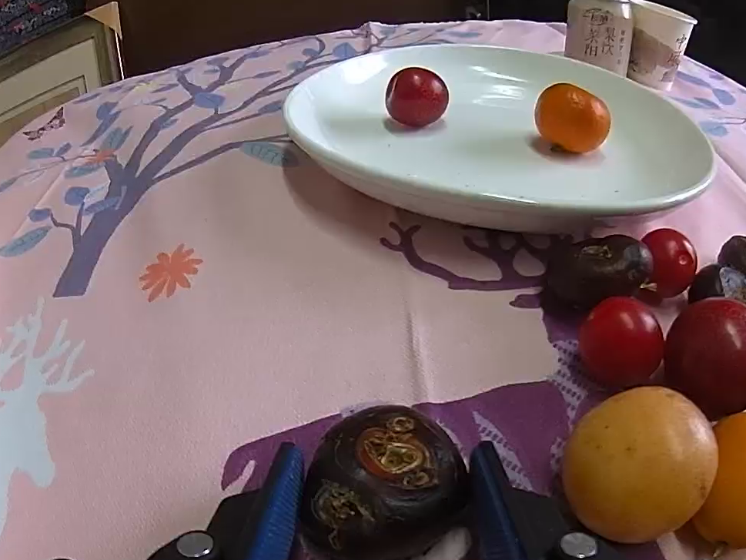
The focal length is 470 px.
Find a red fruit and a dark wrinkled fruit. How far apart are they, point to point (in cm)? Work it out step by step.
Red fruit: pixel (719, 348), depth ≈ 12.0 cm
Dark wrinkled fruit: pixel (385, 487), depth ≈ 11.1 cm
Difference across the image ≈ 10.8 cm
Depth difference = 12.0 - 11.1 = 0.9 cm
Distance = √(difference across the image² + depth difference²) = √(10.8² + 0.9²) = 10.8 cm
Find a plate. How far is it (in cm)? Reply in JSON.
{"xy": [483, 167], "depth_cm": 24.1}
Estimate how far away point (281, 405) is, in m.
0.155
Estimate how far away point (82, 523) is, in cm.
12.5
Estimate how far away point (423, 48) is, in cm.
32.8
